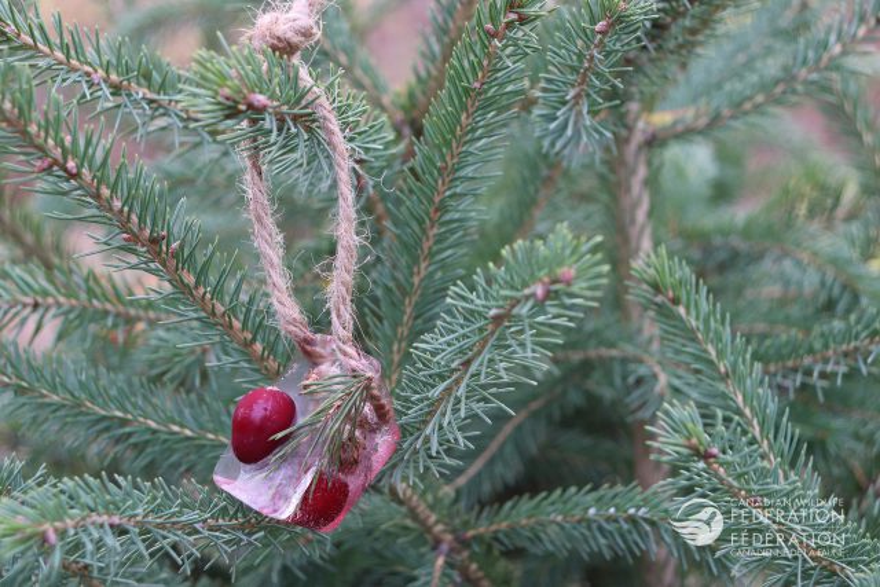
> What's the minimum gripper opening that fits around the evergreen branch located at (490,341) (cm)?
About 2 cm, judging by the image.
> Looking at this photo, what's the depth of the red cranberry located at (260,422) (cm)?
Estimated at 26 cm.
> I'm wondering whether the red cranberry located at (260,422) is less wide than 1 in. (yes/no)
yes
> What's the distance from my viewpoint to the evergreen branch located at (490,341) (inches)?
That's 10 in.
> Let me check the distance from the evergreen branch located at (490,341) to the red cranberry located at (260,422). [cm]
Roughly 5 cm in a straight line.
